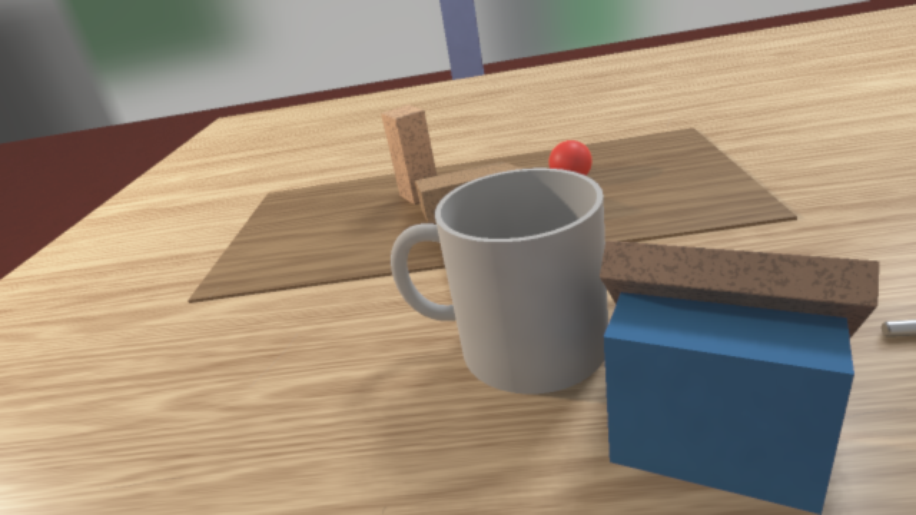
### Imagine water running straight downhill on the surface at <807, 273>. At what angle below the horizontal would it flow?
39°

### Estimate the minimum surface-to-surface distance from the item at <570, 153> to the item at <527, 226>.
173 millimeters

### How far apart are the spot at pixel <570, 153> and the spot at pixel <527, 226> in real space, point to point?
183 millimeters

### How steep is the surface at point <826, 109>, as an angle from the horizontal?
0°

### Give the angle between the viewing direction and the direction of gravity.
61°

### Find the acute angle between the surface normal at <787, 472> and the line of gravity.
90°

